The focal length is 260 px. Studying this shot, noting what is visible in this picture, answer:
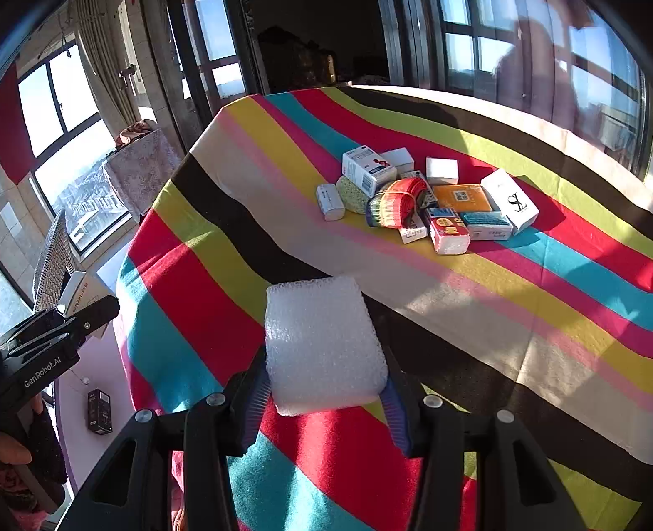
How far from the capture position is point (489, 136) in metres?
0.301

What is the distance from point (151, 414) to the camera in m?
0.058

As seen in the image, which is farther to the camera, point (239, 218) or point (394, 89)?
point (394, 89)

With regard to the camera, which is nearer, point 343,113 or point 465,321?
point 465,321

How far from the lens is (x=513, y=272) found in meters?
0.232

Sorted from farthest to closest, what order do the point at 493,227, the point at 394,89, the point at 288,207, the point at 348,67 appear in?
the point at 348,67 → the point at 394,89 → the point at 288,207 → the point at 493,227

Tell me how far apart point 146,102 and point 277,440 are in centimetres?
187.0

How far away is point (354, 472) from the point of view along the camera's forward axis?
130 millimetres

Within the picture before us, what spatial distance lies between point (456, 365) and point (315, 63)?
129.51 inches

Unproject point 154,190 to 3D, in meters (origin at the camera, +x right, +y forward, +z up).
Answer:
(-1.077, 1.287, 0.491)

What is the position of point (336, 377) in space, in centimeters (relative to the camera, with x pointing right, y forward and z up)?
(0.4, 8.5, -4.0)

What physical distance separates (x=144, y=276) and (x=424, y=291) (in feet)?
0.992

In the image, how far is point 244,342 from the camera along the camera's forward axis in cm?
22.1

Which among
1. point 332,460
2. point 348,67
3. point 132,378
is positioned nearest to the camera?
point 332,460

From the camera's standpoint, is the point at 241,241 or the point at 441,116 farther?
the point at 441,116

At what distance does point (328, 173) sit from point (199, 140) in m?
0.190

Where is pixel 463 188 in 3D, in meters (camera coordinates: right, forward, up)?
(0.185, 0.297, 0.106)

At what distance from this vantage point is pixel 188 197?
28.2cm

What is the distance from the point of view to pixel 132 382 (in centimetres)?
17.5

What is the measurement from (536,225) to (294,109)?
0.404 metres

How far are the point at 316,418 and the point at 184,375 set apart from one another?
132 mm

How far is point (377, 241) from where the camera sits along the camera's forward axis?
29.7cm

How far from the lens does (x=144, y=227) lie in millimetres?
261
